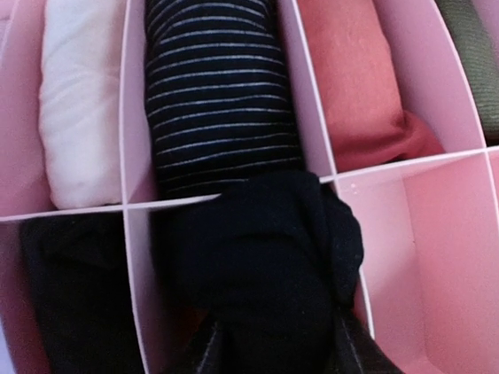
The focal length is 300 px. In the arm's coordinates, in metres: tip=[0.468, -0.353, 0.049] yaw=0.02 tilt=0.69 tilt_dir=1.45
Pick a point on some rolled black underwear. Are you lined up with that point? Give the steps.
Rolled black underwear: pixel (266, 259)
Where the gripper would land if lowered vertically: (282, 309)
Error right in the picture ≈ -0.007 m
Error up in the picture ≈ 0.020 m
Picture right, in the arm's axes = (cos(yaw), sin(yaw)) = (cos(0.02), sin(0.02)) = (1.000, 0.020)
Picture up, in the arm's axes = (-sin(yaw), cos(yaw)) = (-0.020, 1.000)
Move = error right × picture right + error up × picture up = -0.007 × (1.000, 0.020) + 0.020 × (-0.020, 1.000) = (-0.007, 0.020) m
New position = tip + move = (0.468, -0.353) + (-0.007, 0.020) = (0.461, -0.333) m
Length of the move = √((-0.007)² + 0.020²) = 0.021 m
Lined up (within 0.02 m)? 0.021 ≥ 0.02, so no
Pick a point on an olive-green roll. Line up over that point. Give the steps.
Olive-green roll: pixel (470, 46)
Where the gripper would land if lowered vertically: (282, 309)
Error right in the picture ≈ 0.086 m
Error up in the picture ≈ 0.103 m
Picture right, in the arm's axes = (cos(yaw), sin(yaw)) = (cos(0.02), sin(0.02)) = (1.000, 0.020)
Picture up, in the arm's axes = (-sin(yaw), cos(yaw)) = (-0.020, 1.000)
Move = error right × picture right + error up × picture up = 0.086 × (1.000, 0.020) + 0.103 × (-0.020, 1.000) = (0.084, 0.105) m
New position = tip + move = (0.468, -0.353) + (0.084, 0.105) = (0.552, -0.248) m
Length of the move = √(0.084² + 0.105²) = 0.134 m
Lined up before the move (within 0.02 m)? 0.134 ≥ 0.02, so no
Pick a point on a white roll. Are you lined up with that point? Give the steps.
White roll: pixel (80, 82)
Where the gripper would land if lowered vertically: (282, 309)
Error right in the picture ≈ -0.074 m
Error up in the picture ≈ 0.075 m
Picture right, in the arm's axes = (cos(yaw), sin(yaw)) = (cos(0.02), sin(0.02)) = (1.000, 0.020)
Picture up, in the arm's axes = (-sin(yaw), cos(yaw)) = (-0.020, 1.000)
Move = error right × picture right + error up × picture up = -0.074 × (1.000, 0.020) + 0.075 × (-0.020, 1.000) = (-0.075, 0.074) m
New position = tip + move = (0.468, -0.353) + (-0.075, 0.074) = (0.393, -0.279) m
Length of the move = √((-0.075)² + 0.074²) = 0.105 m
Lined up (within 0.02 m)? 0.105 ≥ 0.02, so no
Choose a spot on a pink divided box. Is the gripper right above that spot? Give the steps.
Pink divided box: pixel (443, 259)
Where the gripper would land if lowered vertically: (282, 309)
Error right in the picture ≈ 0.079 m
Error up in the picture ≈ 0.009 m
Picture right, in the arm's axes = (cos(yaw), sin(yaw)) = (cos(0.02), sin(0.02)) = (1.000, 0.020)
Picture up, in the arm's axes = (-sin(yaw), cos(yaw)) = (-0.020, 1.000)
Move = error right × picture right + error up × picture up = 0.079 × (1.000, 0.020) + 0.009 × (-0.020, 1.000) = (0.079, 0.011) m
New position = tip + move = (0.468, -0.353) + (0.079, 0.011) = (0.547, -0.342) m
Length of the move = √(0.079² + 0.011²) = 0.080 m
Lined up (within 0.02 m)? 0.080 ≥ 0.02, so no
